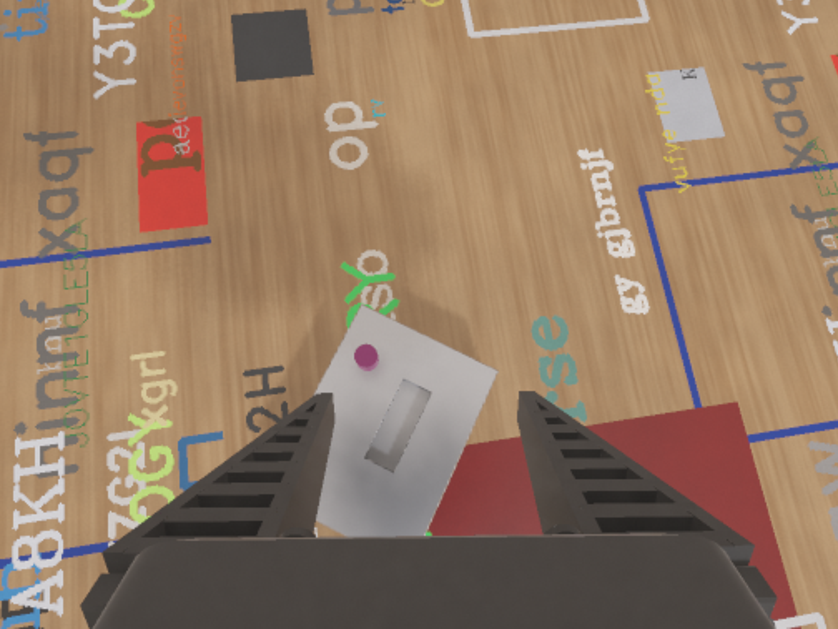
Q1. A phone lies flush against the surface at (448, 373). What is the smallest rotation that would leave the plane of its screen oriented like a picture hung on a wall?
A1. About 90 deg

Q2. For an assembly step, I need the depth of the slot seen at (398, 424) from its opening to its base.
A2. About 0.7 cm

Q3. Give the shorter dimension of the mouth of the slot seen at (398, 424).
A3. About 1.1 cm

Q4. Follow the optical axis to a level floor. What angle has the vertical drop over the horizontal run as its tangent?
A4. About 77 deg

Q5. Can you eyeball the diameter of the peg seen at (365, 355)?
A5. About 0.8 cm

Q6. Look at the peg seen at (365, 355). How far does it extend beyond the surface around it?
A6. About 1.1 cm

